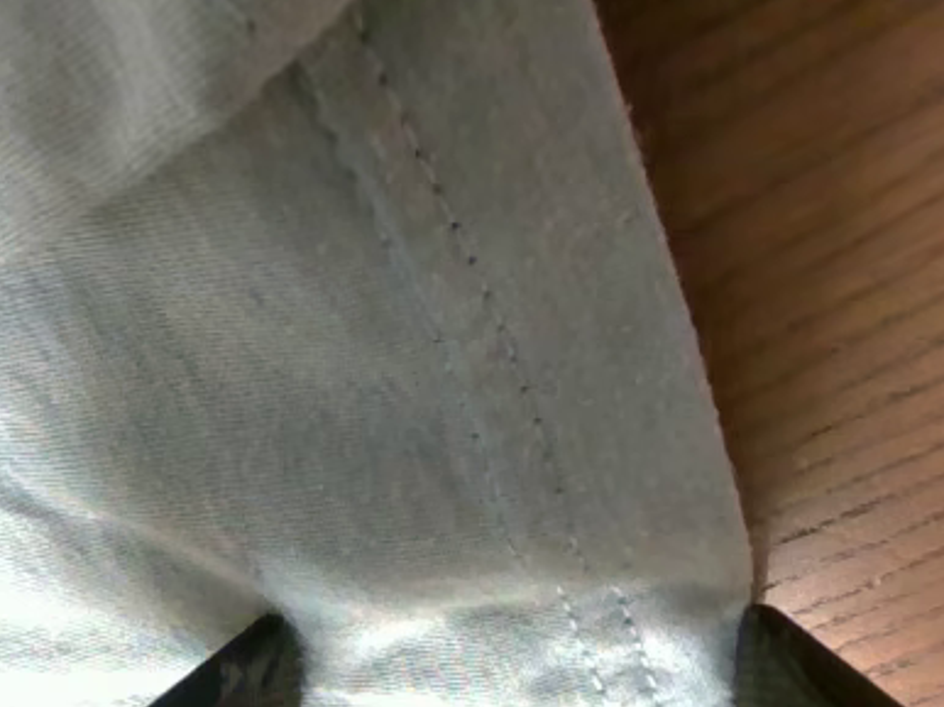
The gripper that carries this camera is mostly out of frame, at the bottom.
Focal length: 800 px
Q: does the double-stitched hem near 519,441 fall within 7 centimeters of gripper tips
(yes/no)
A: Yes.
